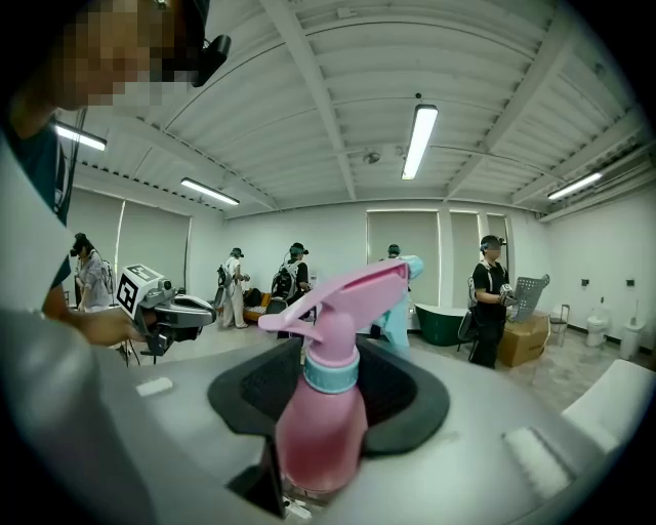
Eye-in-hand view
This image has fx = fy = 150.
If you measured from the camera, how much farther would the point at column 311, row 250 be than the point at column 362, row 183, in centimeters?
78 cm
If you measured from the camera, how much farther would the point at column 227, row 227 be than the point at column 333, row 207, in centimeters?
80 cm
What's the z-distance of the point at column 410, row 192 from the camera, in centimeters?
281 cm
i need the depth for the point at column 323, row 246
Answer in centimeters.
353 cm
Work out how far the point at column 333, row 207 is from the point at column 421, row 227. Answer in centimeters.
205 cm
